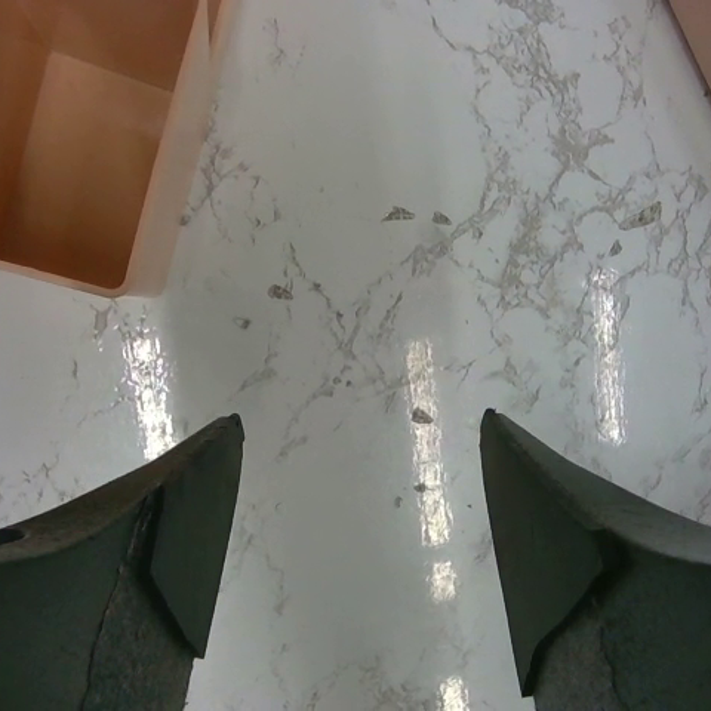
Input: Where does the peach plastic lattice organiser basket located at [46, 148] sit laterally compared with the fingertips (inches)?
Output: 4.7 inches to the left
Input: How far forward until the jaws are level with the peach plastic lattice organiser basket located at [46, 148] (inches)?
Output: 4.7 inches
